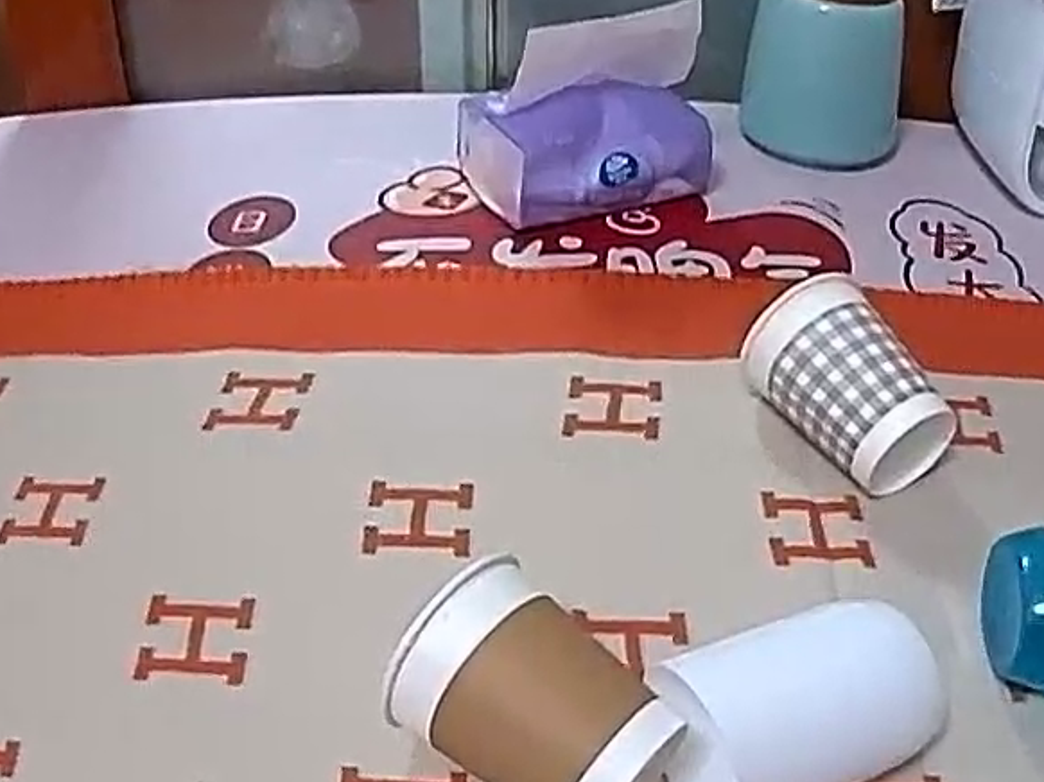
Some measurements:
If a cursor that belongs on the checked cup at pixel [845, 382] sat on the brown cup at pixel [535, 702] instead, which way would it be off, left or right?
left
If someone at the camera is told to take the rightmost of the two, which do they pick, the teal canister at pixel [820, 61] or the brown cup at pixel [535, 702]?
the teal canister
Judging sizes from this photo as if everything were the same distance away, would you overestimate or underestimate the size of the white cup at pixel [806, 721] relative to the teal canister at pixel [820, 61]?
overestimate
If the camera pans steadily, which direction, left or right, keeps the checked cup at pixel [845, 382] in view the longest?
right
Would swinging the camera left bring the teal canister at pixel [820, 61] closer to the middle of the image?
no
